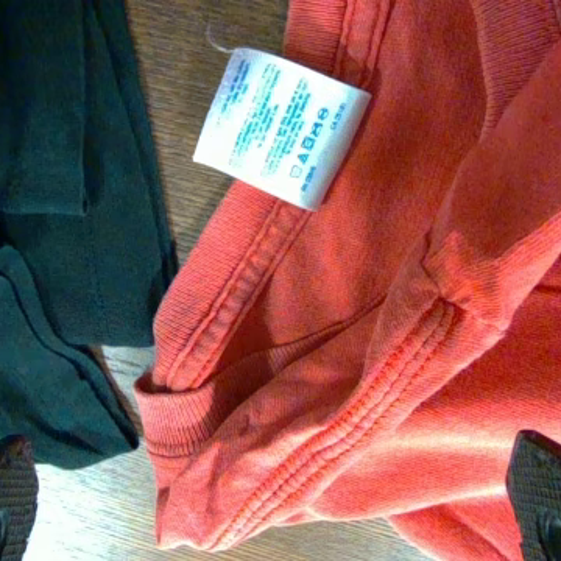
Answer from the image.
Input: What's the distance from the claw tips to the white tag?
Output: 3.2 inches
